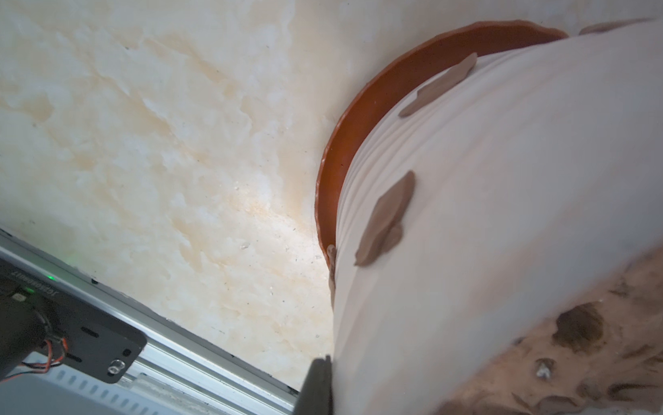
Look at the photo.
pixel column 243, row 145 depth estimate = 7.7 inches
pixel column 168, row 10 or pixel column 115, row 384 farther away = Pixel column 115, row 384
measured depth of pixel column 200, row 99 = 7.2 inches
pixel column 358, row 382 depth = 2.6 inches
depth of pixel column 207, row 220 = 8.6 inches
